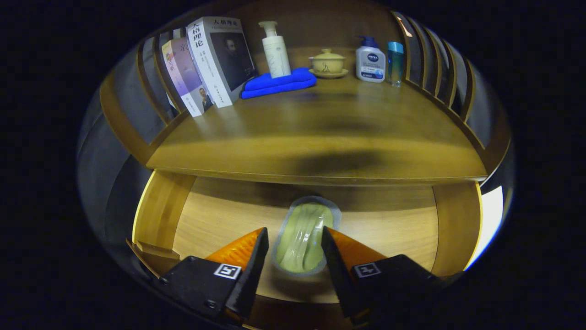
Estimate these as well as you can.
(1) Estimate how far from the lens the surface at (330, 94) is.
(A) 200 mm
(B) 131 mm
Solution: (A) 200 mm
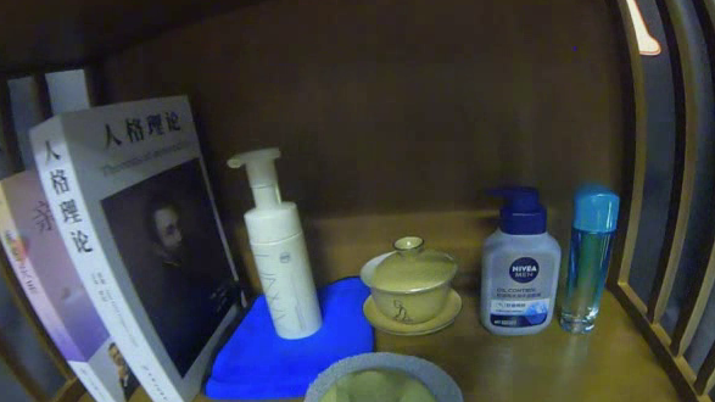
(2) Estimate how far from the lens the surface at (278, 338) is.
(A) 544 mm
(B) 958 mm
(C) 309 mm
Solution: (C) 309 mm
